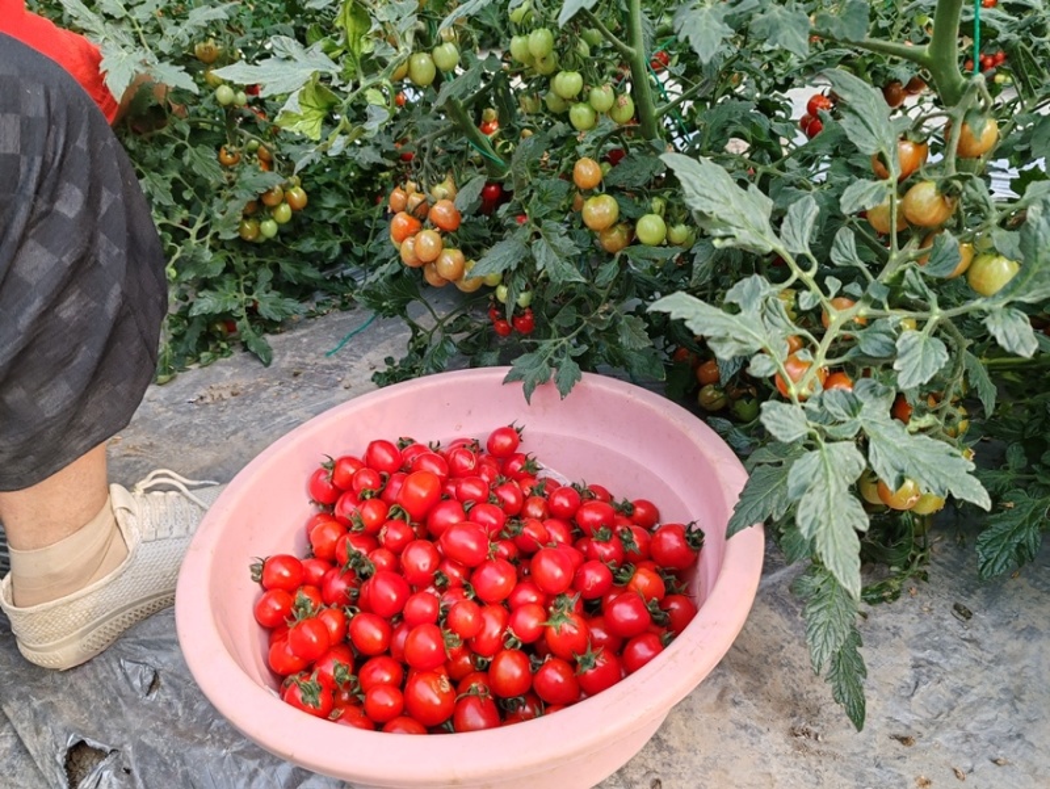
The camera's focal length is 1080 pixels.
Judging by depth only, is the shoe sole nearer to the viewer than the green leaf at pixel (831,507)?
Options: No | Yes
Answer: No
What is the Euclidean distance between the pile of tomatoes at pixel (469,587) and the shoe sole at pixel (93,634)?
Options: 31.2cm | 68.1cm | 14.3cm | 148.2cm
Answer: 31.2cm
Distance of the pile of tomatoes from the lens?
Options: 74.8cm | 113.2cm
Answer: 74.8cm
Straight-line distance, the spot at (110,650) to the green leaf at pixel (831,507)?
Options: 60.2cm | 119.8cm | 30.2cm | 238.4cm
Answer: 60.2cm
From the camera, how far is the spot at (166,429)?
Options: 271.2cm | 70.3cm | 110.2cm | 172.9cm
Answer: 110.2cm
